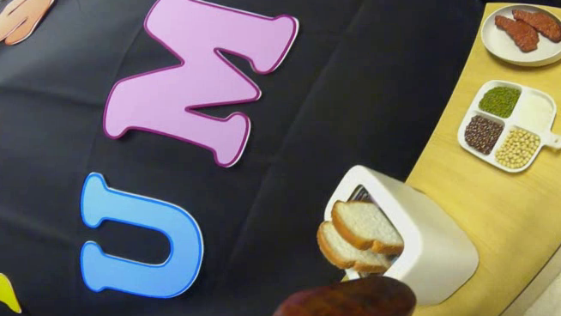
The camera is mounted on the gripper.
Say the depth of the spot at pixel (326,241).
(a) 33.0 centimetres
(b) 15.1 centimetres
a
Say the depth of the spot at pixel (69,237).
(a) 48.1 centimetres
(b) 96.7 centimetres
a
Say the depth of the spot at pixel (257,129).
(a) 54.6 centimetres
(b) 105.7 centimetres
a
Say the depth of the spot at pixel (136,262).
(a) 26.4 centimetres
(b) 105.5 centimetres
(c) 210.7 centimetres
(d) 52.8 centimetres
d
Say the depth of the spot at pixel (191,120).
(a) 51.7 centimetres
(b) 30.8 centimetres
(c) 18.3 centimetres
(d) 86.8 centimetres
a
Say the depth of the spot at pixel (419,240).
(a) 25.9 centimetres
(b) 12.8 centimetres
a
